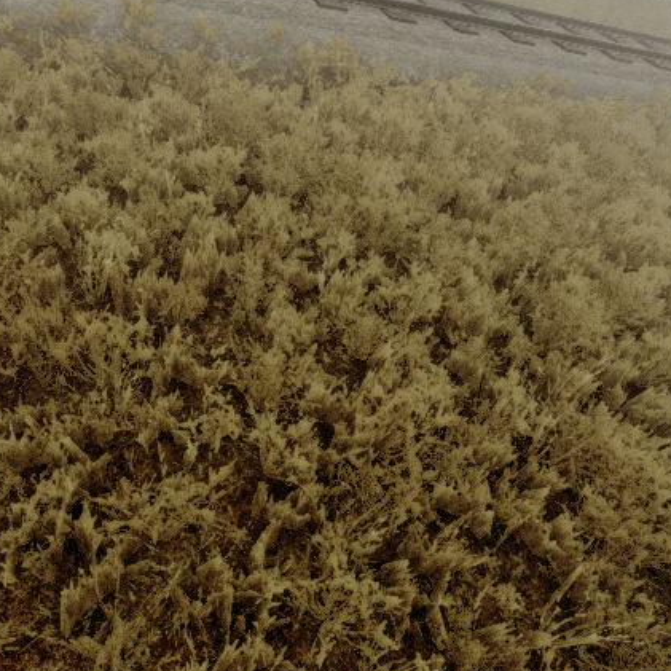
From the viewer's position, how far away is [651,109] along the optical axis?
9652mm

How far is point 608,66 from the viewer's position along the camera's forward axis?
10545 mm

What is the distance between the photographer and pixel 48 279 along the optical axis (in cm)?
354

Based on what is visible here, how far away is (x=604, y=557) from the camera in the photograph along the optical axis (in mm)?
3403

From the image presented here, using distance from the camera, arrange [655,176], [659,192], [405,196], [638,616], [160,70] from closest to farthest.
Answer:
1. [638,616]
2. [405,196]
3. [160,70]
4. [659,192]
5. [655,176]

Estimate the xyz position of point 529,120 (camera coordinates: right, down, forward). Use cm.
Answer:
(302, -340, 785)

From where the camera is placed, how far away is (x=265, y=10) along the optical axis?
7463 millimetres

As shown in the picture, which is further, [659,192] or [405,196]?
[659,192]

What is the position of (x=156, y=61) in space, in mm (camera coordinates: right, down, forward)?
(-2179, -3341, 5766)

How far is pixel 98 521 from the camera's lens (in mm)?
2894

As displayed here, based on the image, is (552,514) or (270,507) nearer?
(270,507)

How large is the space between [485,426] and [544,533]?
29.2 inches

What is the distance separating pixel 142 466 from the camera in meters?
3.16

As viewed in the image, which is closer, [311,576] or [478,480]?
[311,576]

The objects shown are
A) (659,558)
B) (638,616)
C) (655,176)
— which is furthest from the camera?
(655,176)

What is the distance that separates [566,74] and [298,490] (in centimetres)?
1010

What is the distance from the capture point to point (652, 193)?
7061 millimetres

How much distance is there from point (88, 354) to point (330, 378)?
1.67m

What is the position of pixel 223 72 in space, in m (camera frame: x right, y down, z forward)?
(-1.47, -3.46, 6.27)

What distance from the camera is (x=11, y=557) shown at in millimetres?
2569

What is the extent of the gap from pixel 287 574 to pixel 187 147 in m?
4.26

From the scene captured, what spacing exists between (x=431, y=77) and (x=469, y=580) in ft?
24.4

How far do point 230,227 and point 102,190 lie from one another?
116 cm
